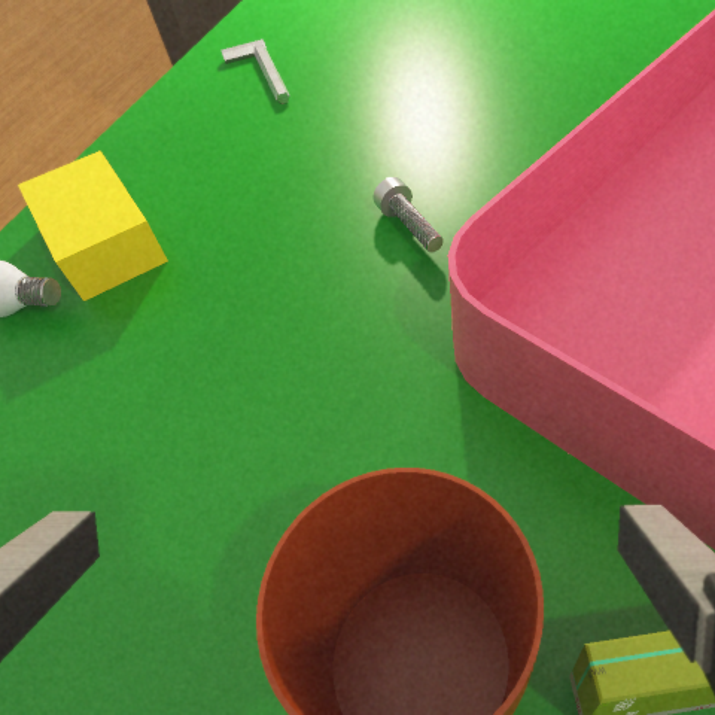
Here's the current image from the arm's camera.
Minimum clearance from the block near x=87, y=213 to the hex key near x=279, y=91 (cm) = 11.3
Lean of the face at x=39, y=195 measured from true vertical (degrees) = 90
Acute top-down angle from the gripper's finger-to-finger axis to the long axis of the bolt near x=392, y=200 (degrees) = 61
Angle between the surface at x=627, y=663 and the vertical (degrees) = 90
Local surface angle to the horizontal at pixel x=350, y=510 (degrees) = 89
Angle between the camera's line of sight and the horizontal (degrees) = 51
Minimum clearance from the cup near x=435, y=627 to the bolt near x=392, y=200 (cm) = 15.3
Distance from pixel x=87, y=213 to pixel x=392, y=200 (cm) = 15.3
